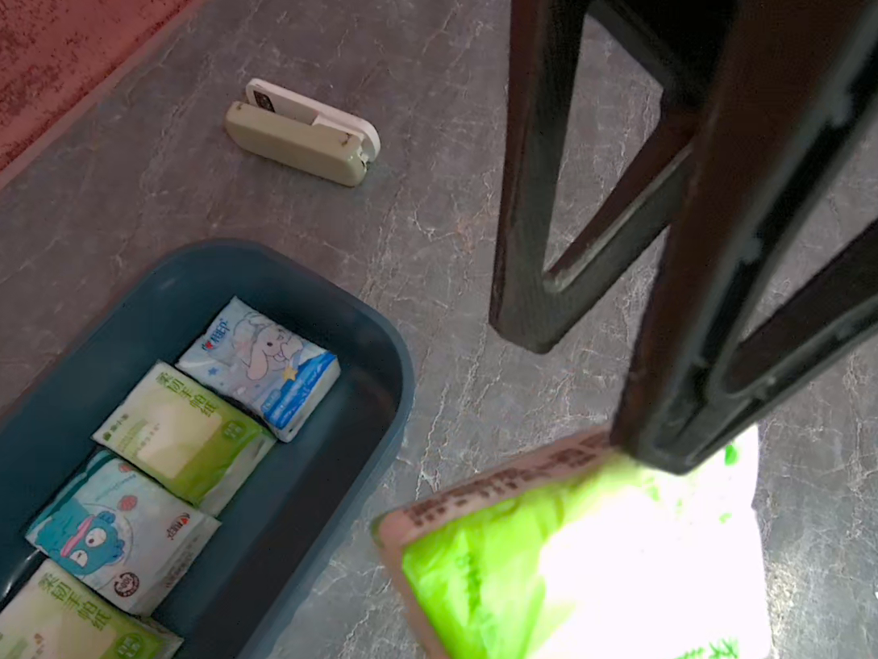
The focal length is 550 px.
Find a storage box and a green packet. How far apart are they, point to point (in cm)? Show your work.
Storage box: pixel (328, 465), depth ~ 32.3 cm
Green packet: pixel (580, 581), depth ~ 8.6 cm
Gap across the image ~ 11.2 cm
Depth gap = 32.3 - 8.6 = 23.7 cm
Total distance = sqrt(gap across the image**2 + depth gap**2) = sqrt(11.2**2 + 23.7**2) = 26.2 cm
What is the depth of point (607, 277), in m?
0.12
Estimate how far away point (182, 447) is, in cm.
29.2
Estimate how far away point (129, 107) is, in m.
0.42
